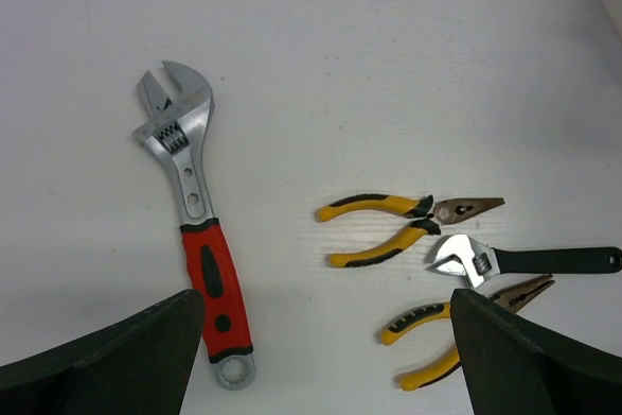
Would a gripper moving from the pliers at 431,213 to the red-handled adjustable wrench at 173,135 need to go rightward in the frame? no
Taking x to grow rightward, would the offset dx = x_object - x_centre for the pliers at 431,213 be negative or positive? positive
Would nudging the red-handled adjustable wrench at 173,135 a little to the left in the camera's view make the gap between the red-handled adjustable wrench at 173,135 and the gripper larger or smaller? larger
